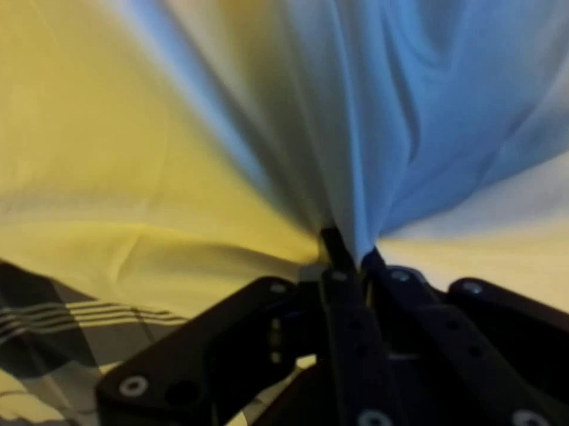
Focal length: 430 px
What's the depth of the point at (71, 327) in this frame (mm)? Number only.
Answer: 503
Range to the point at (220, 310) (mm)? Number only.
Answer: 110
the camera and the point at (395, 402) less than 55mm apart?
Answer: no
distance camera the point at (441, 331)
I need it in mm. Number only.
Answer: 96
I want to know how far the point at (71, 327) is from the point at (441, 331). I need it in mm. Number only.
Answer: 509
Which has the larger distance to the camera, the point at (493, 370) or the point at (384, 282)?
Answer: point at (384, 282)
Need depth of the point at (428, 293) from the camera. I need it in mm. Number only.
Answer: 121
